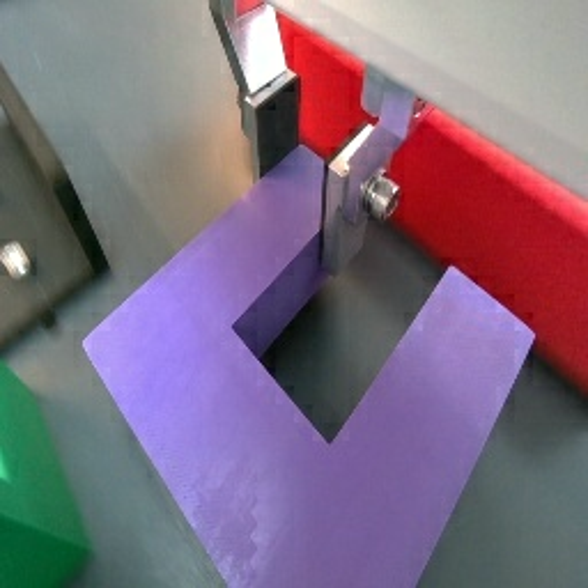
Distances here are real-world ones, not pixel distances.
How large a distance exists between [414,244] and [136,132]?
17.5 centimetres

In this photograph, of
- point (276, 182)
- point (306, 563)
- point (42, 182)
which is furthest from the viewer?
point (42, 182)

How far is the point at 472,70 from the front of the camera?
6.1 centimetres

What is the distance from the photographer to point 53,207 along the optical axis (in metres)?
0.19

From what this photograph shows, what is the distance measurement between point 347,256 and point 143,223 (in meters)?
0.11

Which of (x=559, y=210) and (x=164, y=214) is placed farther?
(x=164, y=214)

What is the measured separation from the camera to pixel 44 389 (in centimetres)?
14.9

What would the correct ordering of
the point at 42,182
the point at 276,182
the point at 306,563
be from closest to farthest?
1. the point at 306,563
2. the point at 276,182
3. the point at 42,182

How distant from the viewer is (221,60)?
0.855 ft

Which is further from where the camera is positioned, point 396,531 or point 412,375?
point 412,375

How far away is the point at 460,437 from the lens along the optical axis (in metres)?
0.10

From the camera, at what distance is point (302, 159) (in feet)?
0.52

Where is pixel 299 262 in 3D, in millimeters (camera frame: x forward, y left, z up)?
(138, -5, 9)

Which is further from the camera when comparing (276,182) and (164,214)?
(164,214)

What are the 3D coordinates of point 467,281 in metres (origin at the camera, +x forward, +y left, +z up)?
(0.127, -0.064, 0.003)

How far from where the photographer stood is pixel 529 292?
5.74 inches

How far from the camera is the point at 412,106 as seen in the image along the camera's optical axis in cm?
10.7

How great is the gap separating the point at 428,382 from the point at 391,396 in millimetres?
13

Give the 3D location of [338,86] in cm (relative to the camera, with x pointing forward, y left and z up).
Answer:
(17.6, -2.5, 7.7)

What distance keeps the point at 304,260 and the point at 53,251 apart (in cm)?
12.5

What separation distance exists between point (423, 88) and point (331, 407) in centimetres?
10.3

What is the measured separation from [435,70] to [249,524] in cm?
8.7

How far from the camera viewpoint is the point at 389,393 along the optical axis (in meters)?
0.11
